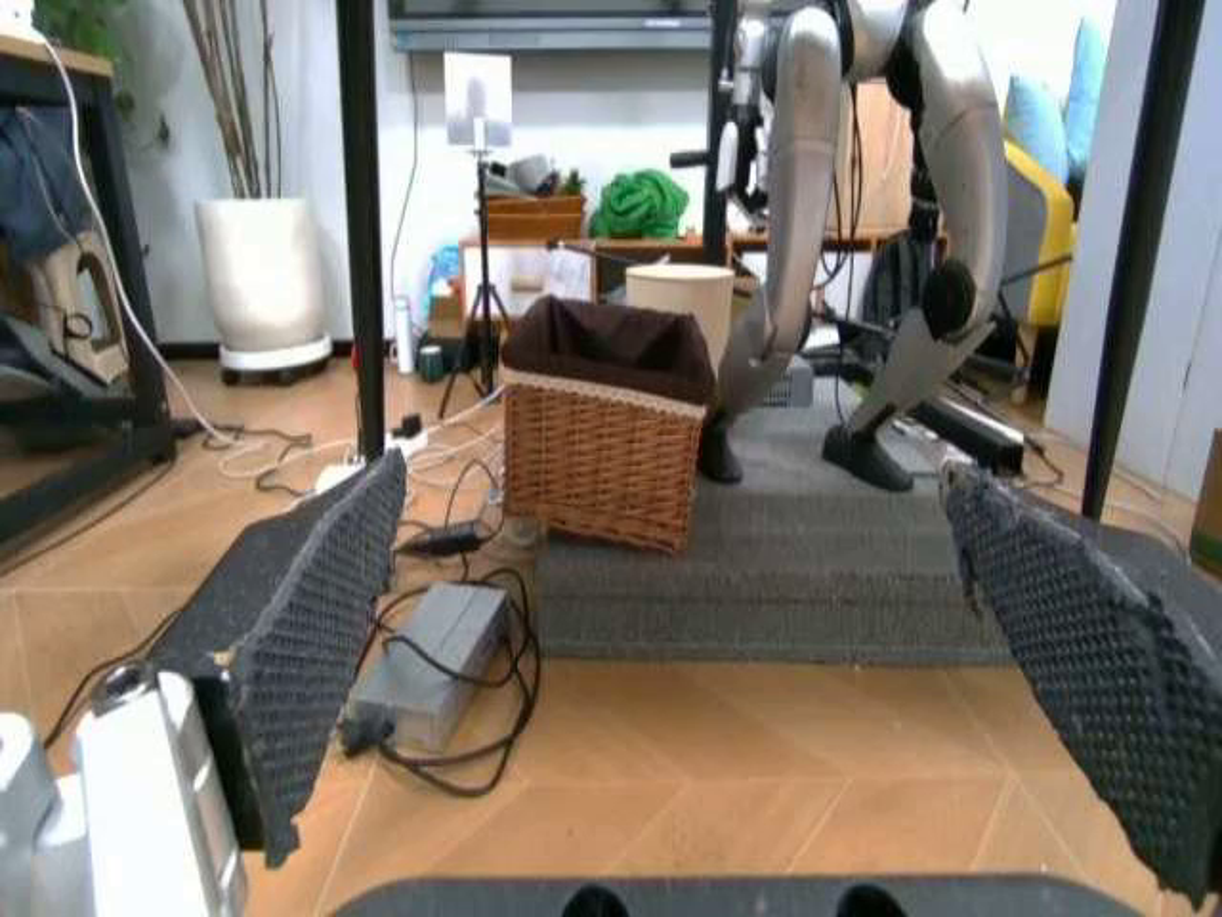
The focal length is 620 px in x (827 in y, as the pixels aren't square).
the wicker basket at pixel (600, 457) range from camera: 36.6 inches.
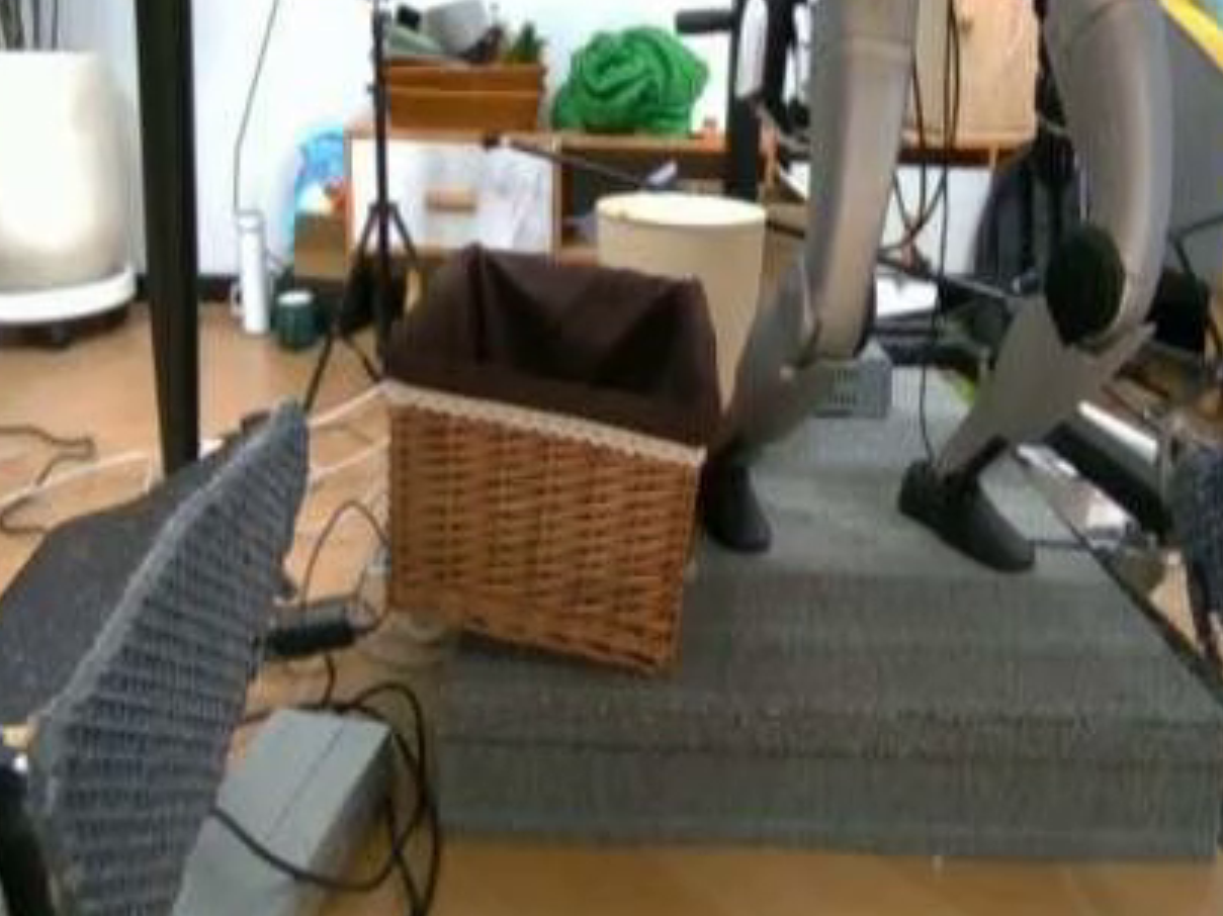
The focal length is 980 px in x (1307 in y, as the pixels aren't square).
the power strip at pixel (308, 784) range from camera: 36.4 inches.
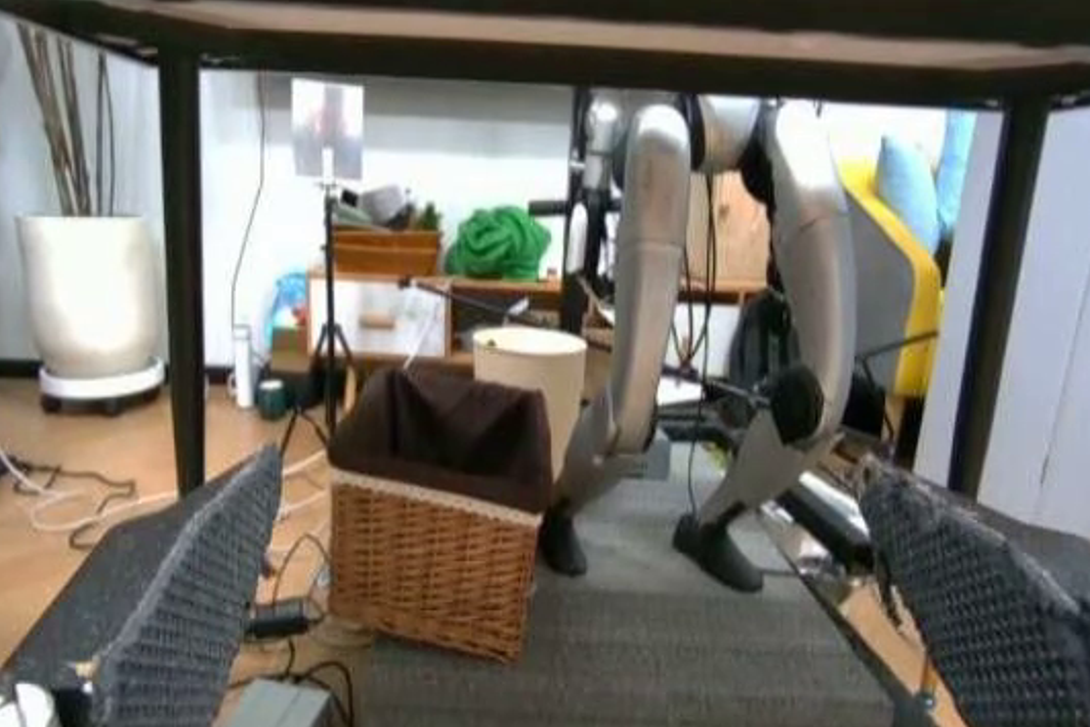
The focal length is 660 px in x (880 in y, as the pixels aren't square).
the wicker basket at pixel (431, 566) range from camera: 37.4 inches.
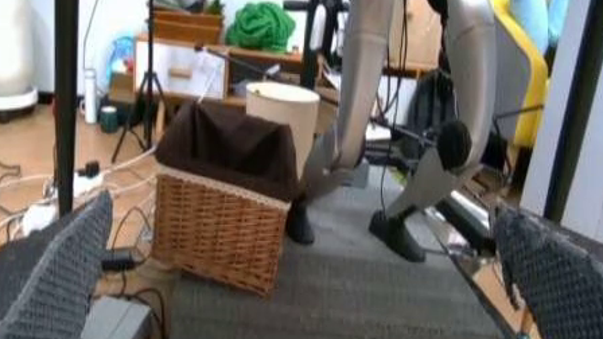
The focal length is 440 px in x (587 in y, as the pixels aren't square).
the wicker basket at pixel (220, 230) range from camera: 38.6 inches.
